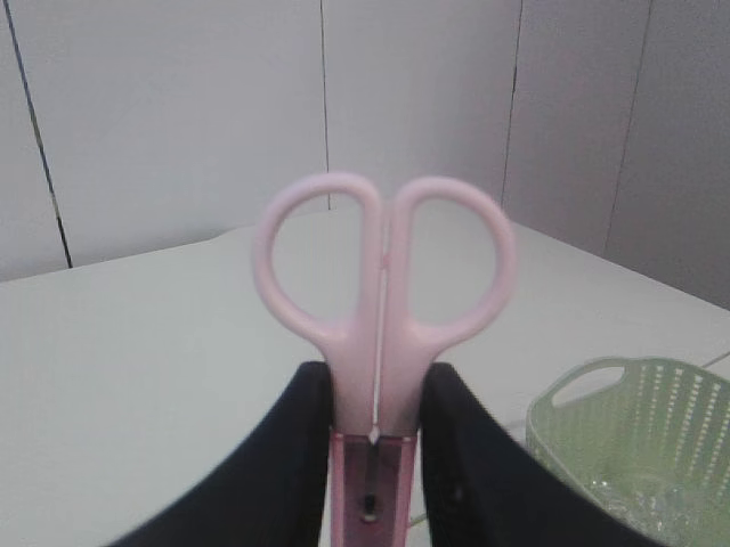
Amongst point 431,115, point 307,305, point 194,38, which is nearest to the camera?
point 307,305

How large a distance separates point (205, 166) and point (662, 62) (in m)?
0.946

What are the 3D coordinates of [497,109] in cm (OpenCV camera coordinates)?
(24.4, -26.7, 103.4)

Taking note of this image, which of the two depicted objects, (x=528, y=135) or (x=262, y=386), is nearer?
(x=262, y=386)

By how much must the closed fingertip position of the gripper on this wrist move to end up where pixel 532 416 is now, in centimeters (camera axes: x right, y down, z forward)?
(10.1, 6.9, 23.0)

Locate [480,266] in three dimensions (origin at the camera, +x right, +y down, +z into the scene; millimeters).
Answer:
(153, 15, 741)

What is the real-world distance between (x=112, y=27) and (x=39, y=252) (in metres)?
0.292

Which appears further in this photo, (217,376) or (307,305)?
(307,305)

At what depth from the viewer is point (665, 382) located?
1.345ft

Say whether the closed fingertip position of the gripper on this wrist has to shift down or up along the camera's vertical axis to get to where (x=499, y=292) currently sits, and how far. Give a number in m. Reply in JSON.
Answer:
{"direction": "up", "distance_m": 0.024}

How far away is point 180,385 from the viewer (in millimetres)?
507

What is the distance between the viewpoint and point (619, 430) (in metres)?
0.418

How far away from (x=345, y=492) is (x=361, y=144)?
0.817 meters

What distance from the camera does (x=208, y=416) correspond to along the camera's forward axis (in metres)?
0.469

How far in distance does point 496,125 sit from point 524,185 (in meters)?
0.165

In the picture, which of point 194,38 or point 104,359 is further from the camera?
point 194,38

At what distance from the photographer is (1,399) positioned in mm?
488

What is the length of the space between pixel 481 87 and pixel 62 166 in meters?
0.678

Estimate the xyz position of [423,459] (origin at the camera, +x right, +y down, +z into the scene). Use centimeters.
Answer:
(1.2, 4.0, 11.1)

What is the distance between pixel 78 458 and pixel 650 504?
0.395 m

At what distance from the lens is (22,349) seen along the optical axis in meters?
0.558

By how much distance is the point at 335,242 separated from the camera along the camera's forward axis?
808 millimetres

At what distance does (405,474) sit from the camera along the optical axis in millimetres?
115

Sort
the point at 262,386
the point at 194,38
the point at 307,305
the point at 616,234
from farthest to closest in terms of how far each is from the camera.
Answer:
the point at 616,234
the point at 194,38
the point at 307,305
the point at 262,386

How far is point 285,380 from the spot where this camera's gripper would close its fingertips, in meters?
0.409

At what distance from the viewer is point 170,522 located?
0.215 ft

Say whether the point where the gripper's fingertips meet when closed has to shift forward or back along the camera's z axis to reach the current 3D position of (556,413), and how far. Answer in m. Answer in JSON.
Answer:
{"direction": "forward", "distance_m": 0.254}
